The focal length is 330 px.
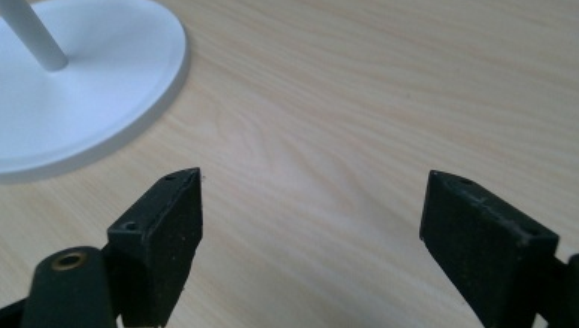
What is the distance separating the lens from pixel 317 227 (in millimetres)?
182

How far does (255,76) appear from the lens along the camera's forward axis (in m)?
0.254

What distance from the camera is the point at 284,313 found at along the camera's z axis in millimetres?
158

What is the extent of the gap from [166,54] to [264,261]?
184 millimetres

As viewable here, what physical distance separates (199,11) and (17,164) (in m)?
0.203

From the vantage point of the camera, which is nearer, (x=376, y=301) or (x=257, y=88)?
(x=376, y=301)

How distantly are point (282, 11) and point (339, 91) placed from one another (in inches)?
4.56

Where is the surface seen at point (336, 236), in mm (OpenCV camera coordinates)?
(26, 40, 179)

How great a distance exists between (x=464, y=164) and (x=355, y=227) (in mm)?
82

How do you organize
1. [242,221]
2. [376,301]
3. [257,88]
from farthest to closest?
[257,88], [242,221], [376,301]

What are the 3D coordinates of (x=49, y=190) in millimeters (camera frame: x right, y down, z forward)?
(-152, 17, 200)

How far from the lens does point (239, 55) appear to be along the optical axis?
0.269m

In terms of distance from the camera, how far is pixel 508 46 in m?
0.263

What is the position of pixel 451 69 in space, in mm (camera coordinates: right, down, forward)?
(124, -73, 251)

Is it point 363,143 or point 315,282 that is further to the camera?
point 363,143

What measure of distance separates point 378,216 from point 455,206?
0.340ft

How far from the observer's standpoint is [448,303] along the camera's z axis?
0.522 feet

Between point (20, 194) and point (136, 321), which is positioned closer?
point (136, 321)

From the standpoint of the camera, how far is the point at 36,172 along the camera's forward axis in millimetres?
199

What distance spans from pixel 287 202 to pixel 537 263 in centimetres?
13.7

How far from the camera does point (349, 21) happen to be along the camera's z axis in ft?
0.949

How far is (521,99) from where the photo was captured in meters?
0.232

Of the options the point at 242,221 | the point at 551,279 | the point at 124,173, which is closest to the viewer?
the point at 551,279
